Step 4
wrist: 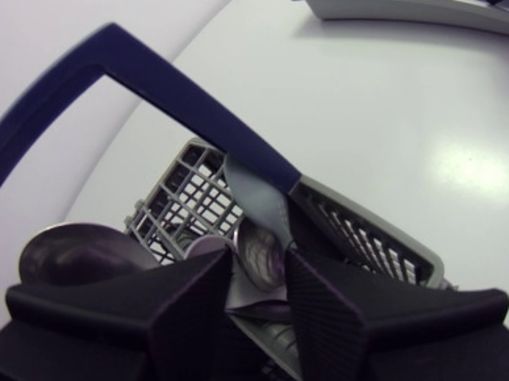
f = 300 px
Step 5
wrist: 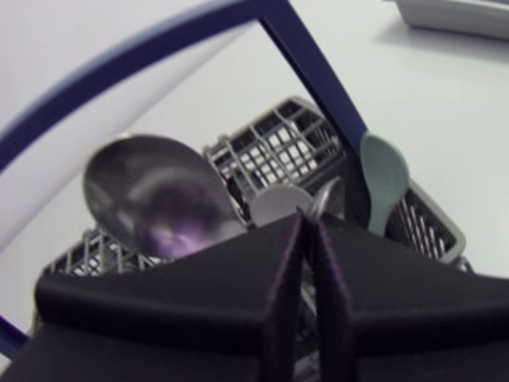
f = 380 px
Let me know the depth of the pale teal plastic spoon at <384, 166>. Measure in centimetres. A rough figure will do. Around 15 cm
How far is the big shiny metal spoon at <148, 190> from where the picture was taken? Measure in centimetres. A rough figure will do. Around 15 cm
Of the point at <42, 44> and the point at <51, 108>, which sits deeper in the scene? The point at <42, 44>
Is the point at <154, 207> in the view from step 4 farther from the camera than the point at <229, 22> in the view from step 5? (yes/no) Yes
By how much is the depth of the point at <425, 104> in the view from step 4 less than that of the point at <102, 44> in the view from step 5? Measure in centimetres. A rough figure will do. 35 cm
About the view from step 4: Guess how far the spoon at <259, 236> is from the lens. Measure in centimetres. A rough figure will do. Around 11 cm
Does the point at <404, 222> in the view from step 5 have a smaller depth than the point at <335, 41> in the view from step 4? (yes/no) Yes
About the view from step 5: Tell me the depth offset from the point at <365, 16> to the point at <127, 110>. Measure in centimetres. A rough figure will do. Around 14 cm
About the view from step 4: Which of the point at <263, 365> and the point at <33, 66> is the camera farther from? The point at <33, 66>
